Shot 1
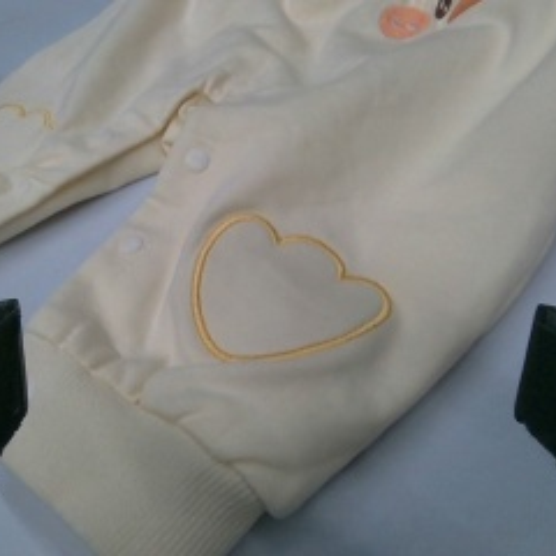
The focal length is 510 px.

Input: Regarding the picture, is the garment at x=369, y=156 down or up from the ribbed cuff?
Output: up
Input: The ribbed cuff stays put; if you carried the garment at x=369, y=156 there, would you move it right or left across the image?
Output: left
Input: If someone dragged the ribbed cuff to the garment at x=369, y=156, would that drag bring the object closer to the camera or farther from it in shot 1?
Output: farther
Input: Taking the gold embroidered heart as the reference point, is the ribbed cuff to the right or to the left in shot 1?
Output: left
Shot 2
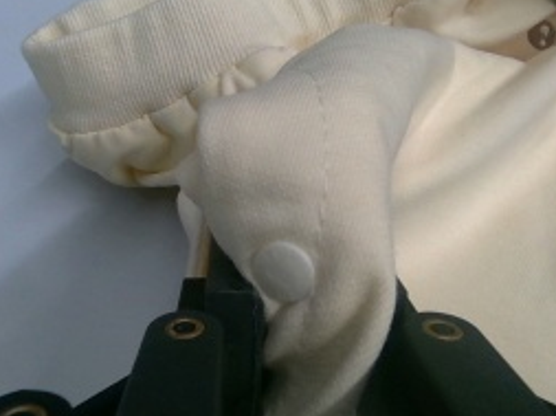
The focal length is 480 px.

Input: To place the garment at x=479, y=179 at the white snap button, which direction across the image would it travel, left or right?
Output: left
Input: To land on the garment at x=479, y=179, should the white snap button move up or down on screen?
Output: up
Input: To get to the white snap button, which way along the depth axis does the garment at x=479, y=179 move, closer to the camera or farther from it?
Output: closer
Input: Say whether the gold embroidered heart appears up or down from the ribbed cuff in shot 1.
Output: up
